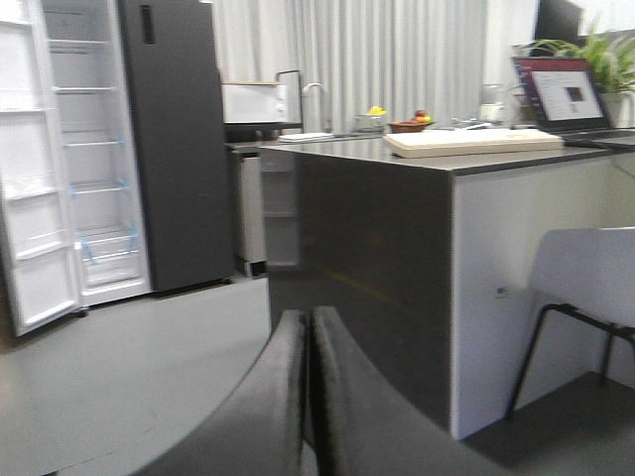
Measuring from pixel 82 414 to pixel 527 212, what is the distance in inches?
63.80

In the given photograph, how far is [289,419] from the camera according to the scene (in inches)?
2.84

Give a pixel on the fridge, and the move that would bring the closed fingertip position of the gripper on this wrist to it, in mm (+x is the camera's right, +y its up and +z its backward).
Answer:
(180, 149), offset (-688, 392, -2572)

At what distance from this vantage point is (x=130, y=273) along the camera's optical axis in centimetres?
280.0

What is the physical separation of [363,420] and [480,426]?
5.804ft

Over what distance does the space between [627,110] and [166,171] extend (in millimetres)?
2097

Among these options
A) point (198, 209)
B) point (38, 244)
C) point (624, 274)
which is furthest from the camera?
point (198, 209)

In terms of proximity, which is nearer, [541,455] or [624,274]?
[624,274]

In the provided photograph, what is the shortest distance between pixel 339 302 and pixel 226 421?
1.223m

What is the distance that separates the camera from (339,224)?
1.211 meters

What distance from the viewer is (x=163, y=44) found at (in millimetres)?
2549

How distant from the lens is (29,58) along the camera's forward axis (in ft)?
7.235

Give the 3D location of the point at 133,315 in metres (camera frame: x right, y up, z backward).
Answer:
(-0.889, -0.521, -2.547)

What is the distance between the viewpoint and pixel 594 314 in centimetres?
137.6

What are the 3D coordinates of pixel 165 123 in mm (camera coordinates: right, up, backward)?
(-748, 489, -2624)

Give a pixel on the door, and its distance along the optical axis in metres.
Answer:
[30, 198], 2.241 metres

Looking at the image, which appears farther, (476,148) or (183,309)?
(183,309)

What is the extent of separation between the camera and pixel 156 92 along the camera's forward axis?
2.574 metres

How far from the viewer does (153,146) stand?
2614 millimetres
